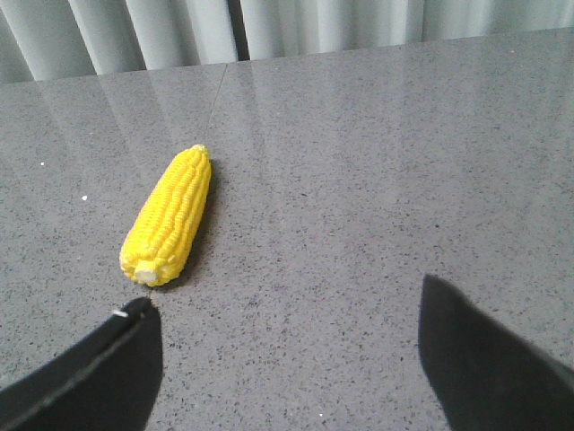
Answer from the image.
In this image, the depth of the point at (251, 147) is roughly 19.9 in.
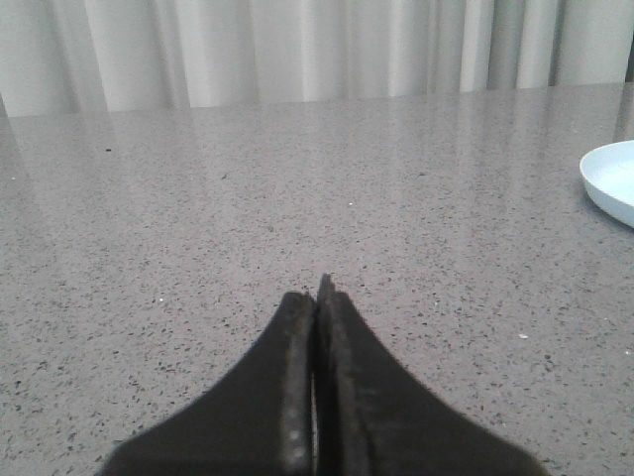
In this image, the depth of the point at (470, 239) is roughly 12.5 in.
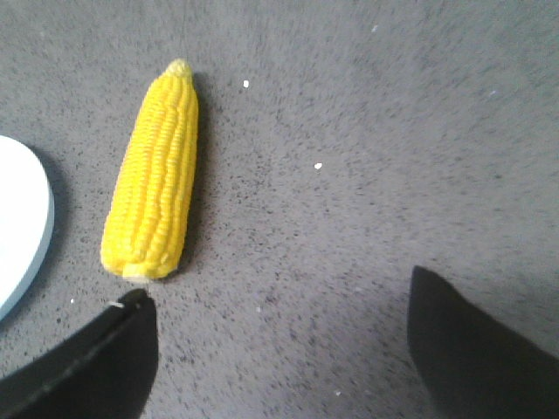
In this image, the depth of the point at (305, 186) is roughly 12.0 in.
